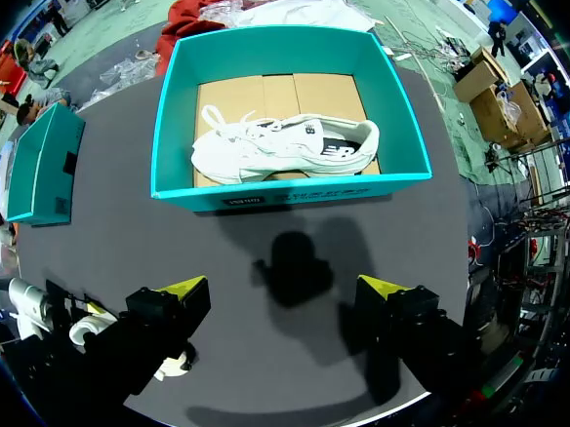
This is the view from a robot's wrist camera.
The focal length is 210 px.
What's the as-the-crow-flies distance from the spot at [388, 179] to the white sneaker at pixel [283, 146], in metres? Leave out the unit.
Answer:
0.138
Q: distance between the spot at [204, 62] and the spot at [160, 122], in metres? Leave out the unit.
Answer:
0.197
Depth of the spot at [322, 313] from the viewer, in metres? Leave out the unit.
Answer:
0.342
I need the depth offset of the spot at [361, 72] relative to the white sneaker at pixel [283, 146], please. Use metres. Leave out the unit.
Answer:
0.088
Straight-line distance, the spot at [235, 308] to the spot at [351, 76], in metres? Leave out the unit.
Answer:
0.549
From the camera, how far is the spot at [160, 122], in metres? Leave out the unit.
Answer:
0.218
What's the z-distance of the spot at [204, 62] from the camera, in metres? Leave out the unit.
Answer:
0.305
